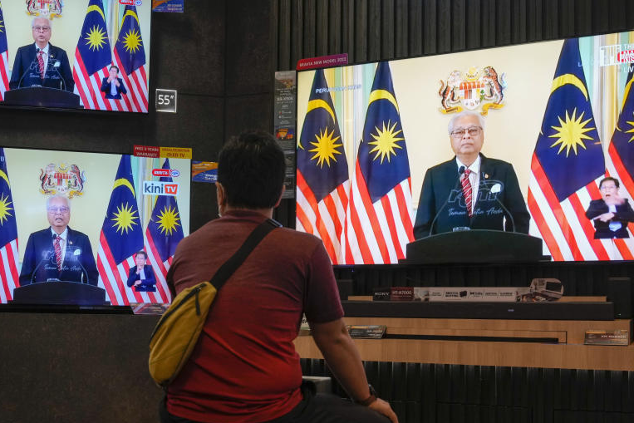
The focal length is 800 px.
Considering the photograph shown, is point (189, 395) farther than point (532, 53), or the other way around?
point (532, 53)

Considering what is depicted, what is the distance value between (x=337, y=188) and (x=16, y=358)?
216 cm

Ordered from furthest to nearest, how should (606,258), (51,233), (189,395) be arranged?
(51,233) → (606,258) → (189,395)

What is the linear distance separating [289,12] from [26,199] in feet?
6.70

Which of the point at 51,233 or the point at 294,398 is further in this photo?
the point at 51,233

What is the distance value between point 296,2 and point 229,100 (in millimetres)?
776

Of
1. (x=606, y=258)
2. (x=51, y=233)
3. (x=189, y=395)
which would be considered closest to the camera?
(x=189, y=395)

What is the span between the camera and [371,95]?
15.6ft

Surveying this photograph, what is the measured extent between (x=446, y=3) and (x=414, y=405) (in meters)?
2.34

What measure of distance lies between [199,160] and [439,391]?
6.95 feet

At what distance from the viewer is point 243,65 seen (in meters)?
5.34

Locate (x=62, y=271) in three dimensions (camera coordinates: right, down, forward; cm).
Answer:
(-154, 36, 481)

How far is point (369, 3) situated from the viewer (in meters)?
4.99

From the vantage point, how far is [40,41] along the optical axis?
16.1ft

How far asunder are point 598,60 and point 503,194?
2.78ft

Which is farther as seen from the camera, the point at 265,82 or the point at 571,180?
the point at 265,82

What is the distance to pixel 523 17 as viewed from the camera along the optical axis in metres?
4.50

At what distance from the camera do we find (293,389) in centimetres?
217

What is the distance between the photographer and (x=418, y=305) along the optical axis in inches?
167

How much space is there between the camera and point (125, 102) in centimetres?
502

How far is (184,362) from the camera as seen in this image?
208 centimetres

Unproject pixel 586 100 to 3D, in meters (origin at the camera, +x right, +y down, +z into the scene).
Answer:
(1.41, -0.58, 4.22)

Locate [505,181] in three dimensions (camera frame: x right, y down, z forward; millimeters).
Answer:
(1018, -162, 4357)
